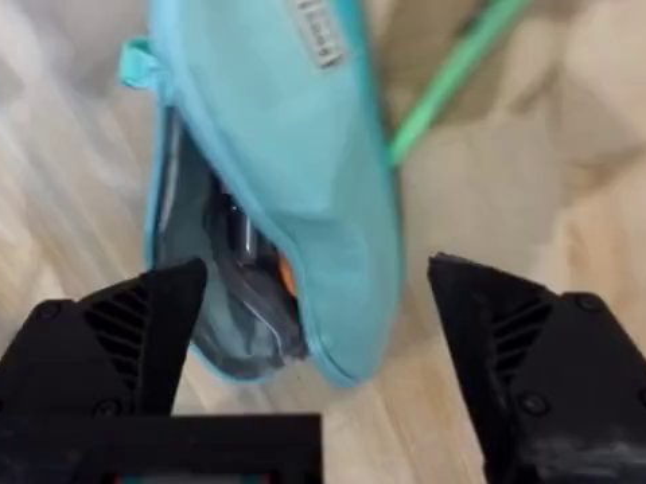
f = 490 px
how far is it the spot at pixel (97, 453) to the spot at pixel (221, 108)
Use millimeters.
~118 millimeters
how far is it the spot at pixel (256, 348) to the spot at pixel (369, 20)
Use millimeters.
~181 millimeters
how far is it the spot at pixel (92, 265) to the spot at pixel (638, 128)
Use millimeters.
~341 millimeters
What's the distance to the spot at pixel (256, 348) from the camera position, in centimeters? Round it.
~27 centimeters
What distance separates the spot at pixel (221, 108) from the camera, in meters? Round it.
~0.18 meters
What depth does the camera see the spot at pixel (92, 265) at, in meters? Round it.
~0.34 meters
